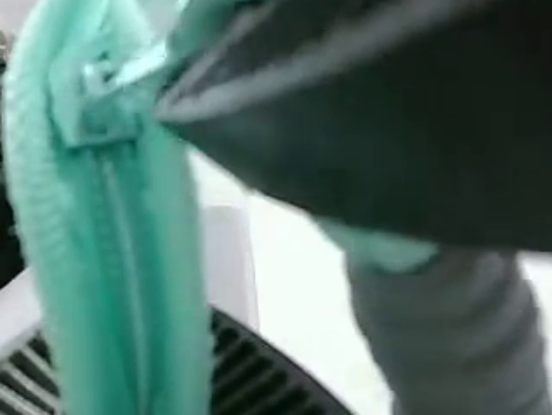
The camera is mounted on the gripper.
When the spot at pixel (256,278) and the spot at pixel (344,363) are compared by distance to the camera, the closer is the spot at pixel (344,363).
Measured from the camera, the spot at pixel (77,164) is 85 mm away.
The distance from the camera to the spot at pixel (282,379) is 99 mm.
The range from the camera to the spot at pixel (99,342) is 86 mm.
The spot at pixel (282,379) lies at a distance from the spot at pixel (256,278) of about 294 mm.
